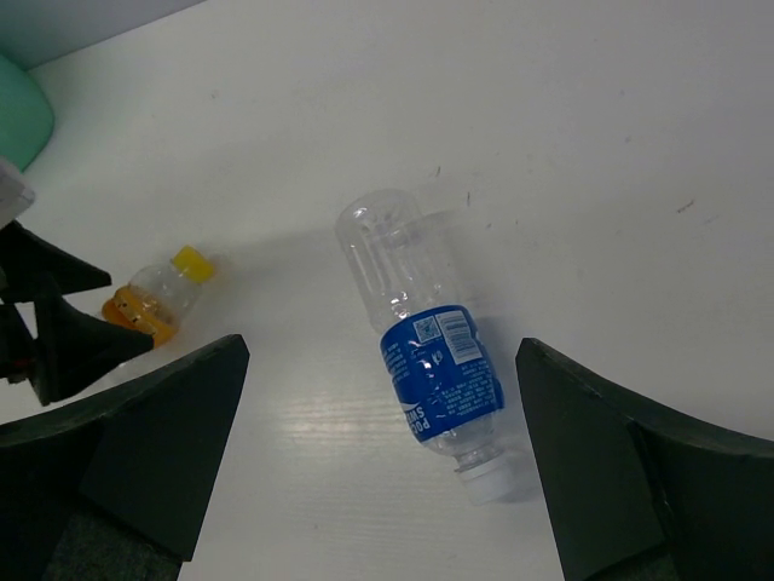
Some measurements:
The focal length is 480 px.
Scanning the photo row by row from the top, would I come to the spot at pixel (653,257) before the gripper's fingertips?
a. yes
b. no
a
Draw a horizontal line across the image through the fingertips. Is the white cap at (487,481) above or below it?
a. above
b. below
b
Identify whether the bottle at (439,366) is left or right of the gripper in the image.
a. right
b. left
a
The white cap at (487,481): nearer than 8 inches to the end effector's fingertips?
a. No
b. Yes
b
